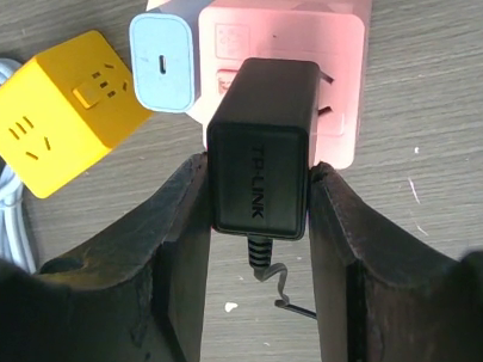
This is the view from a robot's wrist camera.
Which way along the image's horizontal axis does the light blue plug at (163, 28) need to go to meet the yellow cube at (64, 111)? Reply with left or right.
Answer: left
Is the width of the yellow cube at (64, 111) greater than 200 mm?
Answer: no
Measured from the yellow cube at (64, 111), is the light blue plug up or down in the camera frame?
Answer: up
